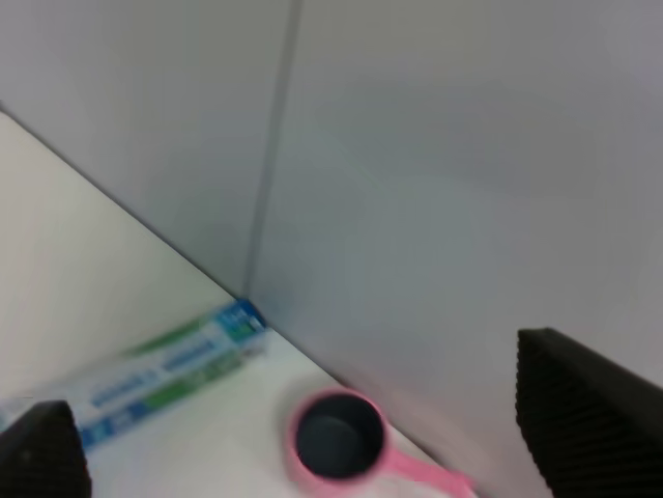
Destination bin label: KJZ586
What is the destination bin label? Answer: The destination bin label is KJZ586.
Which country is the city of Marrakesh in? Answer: Morocco
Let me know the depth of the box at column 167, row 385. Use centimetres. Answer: The camera is 56.6 cm from the box at column 167, row 385.
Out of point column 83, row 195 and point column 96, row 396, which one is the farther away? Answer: Point column 83, row 195, I'd say.
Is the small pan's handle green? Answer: No, the small pan's handle is pink.
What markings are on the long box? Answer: It has blue, green and pale bands with some blurry lettering.
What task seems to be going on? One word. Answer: Unclear
